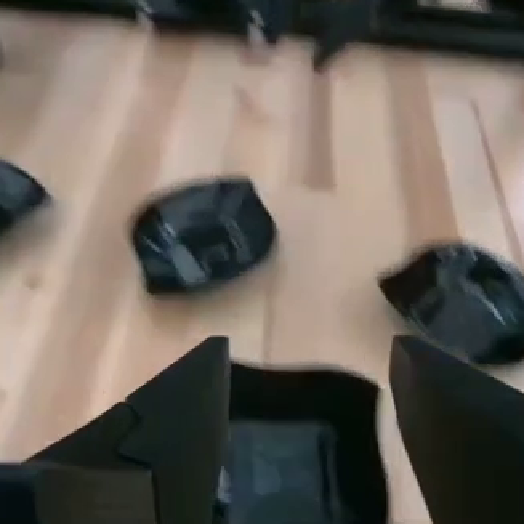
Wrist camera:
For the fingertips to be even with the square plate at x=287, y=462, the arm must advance 12.1cm.
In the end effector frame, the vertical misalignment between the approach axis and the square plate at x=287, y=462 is 12.7cm down.
